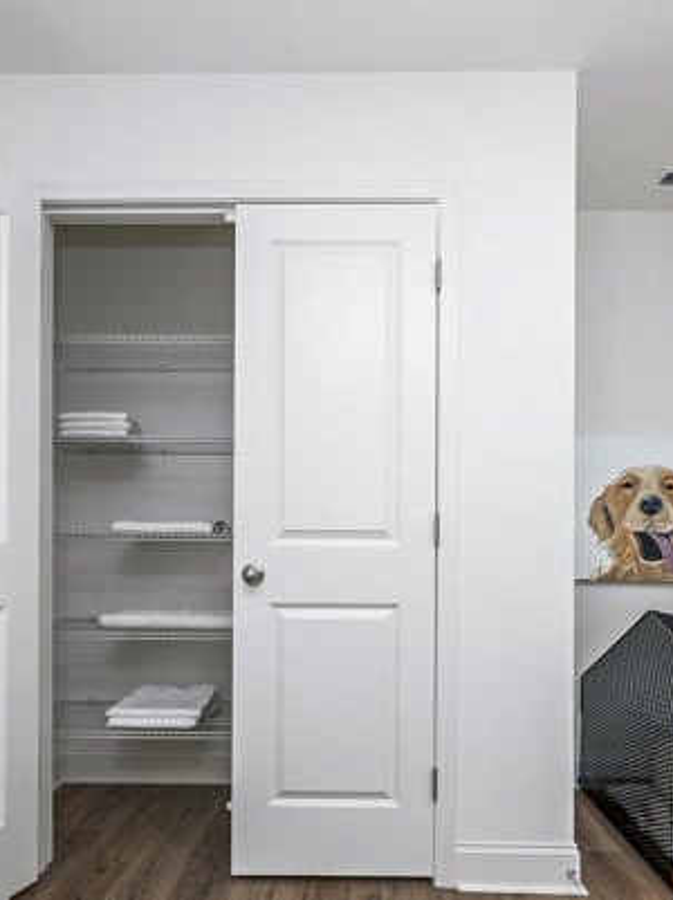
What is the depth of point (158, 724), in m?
2.977
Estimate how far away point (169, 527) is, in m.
3.178
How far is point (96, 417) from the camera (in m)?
3.209
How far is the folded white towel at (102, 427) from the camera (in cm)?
321.5
